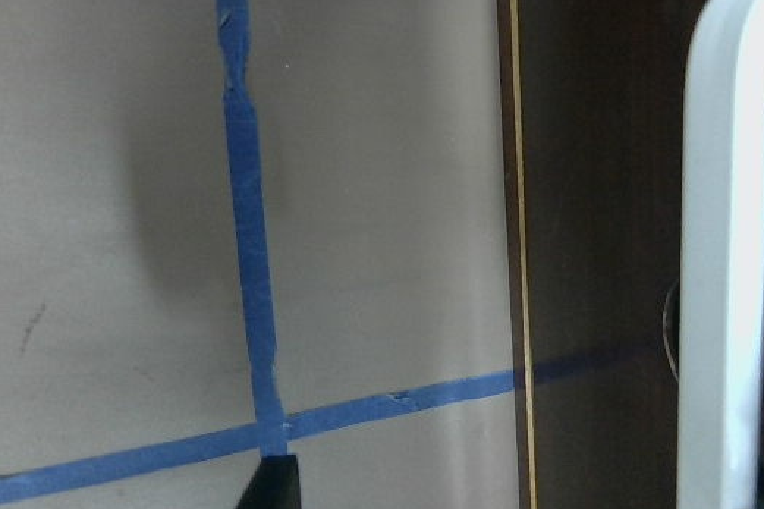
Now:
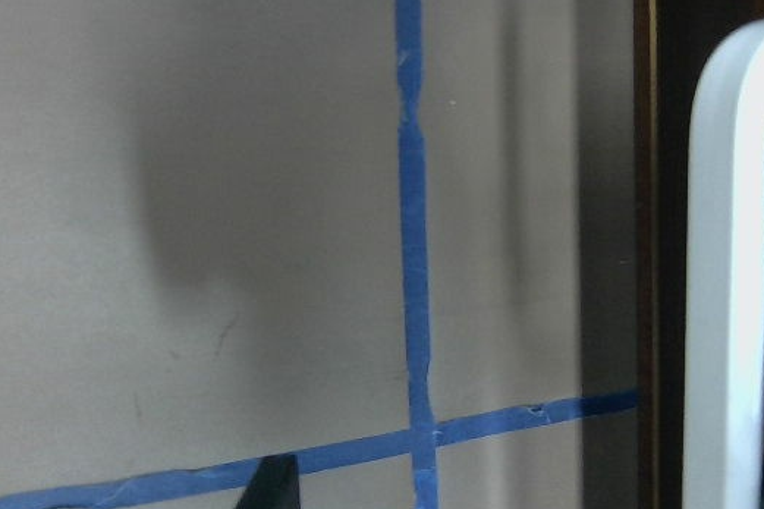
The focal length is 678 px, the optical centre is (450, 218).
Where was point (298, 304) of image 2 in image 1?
[115, 293]
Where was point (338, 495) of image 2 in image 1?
[176, 495]
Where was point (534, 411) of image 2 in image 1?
[398, 398]
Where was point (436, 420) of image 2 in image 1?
[285, 412]
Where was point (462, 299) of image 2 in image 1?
[310, 283]
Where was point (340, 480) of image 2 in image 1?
[179, 480]
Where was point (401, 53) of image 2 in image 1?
[222, 11]
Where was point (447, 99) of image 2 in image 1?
[281, 62]
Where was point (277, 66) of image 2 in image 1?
[72, 27]
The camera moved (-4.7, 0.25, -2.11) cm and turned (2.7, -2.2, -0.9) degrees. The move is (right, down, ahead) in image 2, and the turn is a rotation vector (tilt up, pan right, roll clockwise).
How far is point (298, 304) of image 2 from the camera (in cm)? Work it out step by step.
Same point in image 1: (115, 293)
Lens distortion: small
Corrected for the turn = (115, 293) rotated by (-2.7, 2.2, 0.9) degrees = (144, 319)
Parallax in x = 144 - 298 = -154 px
Pixels from centre = 144 - 450 = -306 px
Depth = (focal length · move right - pixels from centre · move ahead) / parallax = (678 · (-4.7) - (-306) · (-2.11)) / (-154) = (-3186.6 - 645.66) / (-154) = -3832.26 / (-154) = 24.9 cm
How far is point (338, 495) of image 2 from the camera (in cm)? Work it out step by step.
Same point in image 1: (176, 495)
Lens distortion: small
Corrected for the turn = (176, 495) rotated by (-2.7, 2.2, 0.9) degrees = (196, 524)
Parallax in x = 196 - 338 = -142 px
Pixels from centre = 196 - 450 = -254 px
Depth = (focal length · move right - pixels from centre · move ahead) / parallax = (678 · (-4.7) - (-254) · (-2.11)) / (-142) = (-3186.6 - 535.94) / (-142) = -3722.54 / (-142) = 26.2 cm
